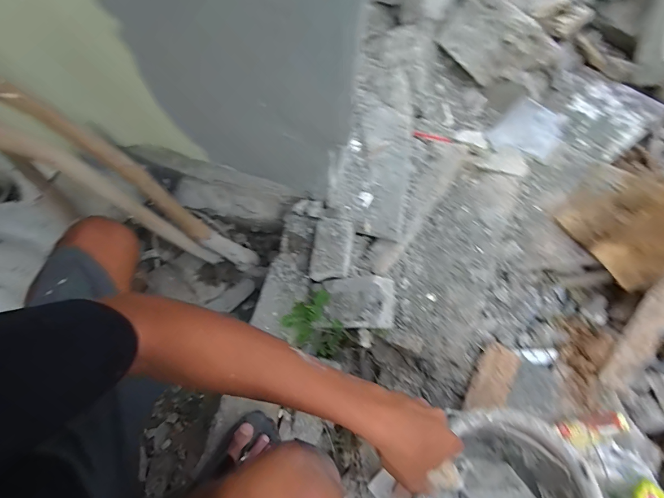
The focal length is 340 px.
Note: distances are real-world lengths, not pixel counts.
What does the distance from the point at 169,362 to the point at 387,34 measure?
0.92 metres

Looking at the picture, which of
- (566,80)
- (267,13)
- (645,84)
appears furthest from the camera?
(566,80)

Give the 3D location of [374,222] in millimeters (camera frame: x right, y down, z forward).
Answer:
(93, -57, 748)

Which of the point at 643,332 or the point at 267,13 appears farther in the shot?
the point at 643,332

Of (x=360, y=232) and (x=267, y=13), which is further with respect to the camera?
(x=360, y=232)

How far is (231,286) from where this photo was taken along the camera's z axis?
3.017 ft

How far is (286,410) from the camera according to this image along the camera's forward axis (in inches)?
29.78

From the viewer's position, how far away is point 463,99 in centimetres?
80.6

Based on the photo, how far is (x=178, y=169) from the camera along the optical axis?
80.4 centimetres

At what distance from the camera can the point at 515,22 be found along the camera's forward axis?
0.70 metres

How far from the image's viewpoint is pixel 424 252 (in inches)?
28.50

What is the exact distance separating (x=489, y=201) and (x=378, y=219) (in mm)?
235

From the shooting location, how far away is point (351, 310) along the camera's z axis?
0.71 m

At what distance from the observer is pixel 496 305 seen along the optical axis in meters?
0.67

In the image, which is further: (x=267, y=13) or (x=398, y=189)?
(x=398, y=189)

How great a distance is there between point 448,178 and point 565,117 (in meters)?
0.29

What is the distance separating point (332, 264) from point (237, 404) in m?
0.32

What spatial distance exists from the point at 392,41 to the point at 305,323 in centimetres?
71.6

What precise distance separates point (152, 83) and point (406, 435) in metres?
0.59

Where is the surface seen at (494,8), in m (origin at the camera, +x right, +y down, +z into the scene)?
(0.343, -0.508, 0.722)

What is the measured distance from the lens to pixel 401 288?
71.1cm

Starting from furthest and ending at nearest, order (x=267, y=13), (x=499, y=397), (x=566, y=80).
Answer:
(x=566, y=80), (x=499, y=397), (x=267, y=13)

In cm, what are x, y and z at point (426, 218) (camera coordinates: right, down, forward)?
(20.0, -6.6, 73.0)
